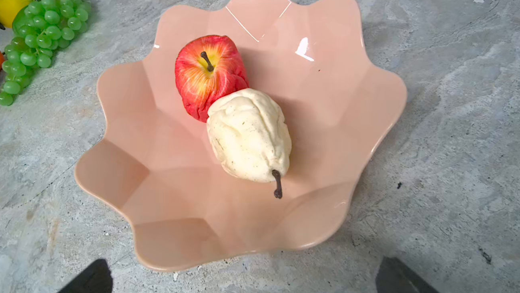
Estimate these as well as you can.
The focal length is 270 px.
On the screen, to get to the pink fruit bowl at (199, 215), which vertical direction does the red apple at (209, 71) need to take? down
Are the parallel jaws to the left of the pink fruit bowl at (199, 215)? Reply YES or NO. NO.
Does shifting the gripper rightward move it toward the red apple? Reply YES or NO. NO.
